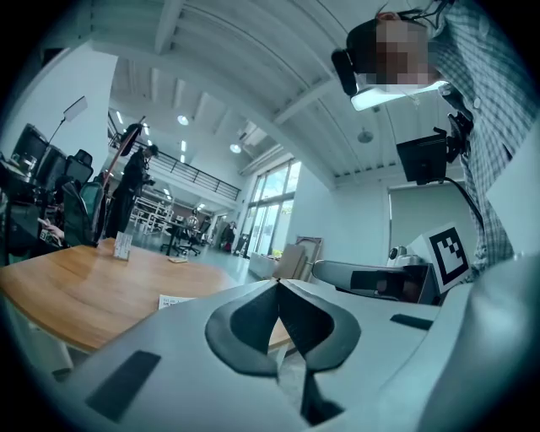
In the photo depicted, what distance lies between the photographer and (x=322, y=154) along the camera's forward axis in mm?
2256

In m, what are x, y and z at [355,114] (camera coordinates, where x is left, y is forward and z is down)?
(-1.081, 1.290, -1.380)

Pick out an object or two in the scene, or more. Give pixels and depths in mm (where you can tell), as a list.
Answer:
- table [68, 288]
- book [173, 299]: 359 mm

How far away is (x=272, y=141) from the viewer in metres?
4.840

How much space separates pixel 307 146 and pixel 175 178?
224.53 inches

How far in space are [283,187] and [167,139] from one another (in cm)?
549.6

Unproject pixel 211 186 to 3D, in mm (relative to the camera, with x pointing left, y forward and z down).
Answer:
(3059, 5645, -1391)

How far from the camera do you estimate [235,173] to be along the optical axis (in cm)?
622.0

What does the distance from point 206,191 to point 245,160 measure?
8.527 feet

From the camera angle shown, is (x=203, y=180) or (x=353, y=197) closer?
(x=353, y=197)

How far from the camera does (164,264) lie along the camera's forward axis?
666mm

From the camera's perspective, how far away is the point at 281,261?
3.035m

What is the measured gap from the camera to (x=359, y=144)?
1755 millimetres

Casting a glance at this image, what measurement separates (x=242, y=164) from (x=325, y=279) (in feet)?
23.162

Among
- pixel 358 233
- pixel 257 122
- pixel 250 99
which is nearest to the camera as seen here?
pixel 250 99

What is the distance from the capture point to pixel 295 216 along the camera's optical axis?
347.3 centimetres

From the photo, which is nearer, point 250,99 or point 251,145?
point 250,99

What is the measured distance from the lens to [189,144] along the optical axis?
4643mm
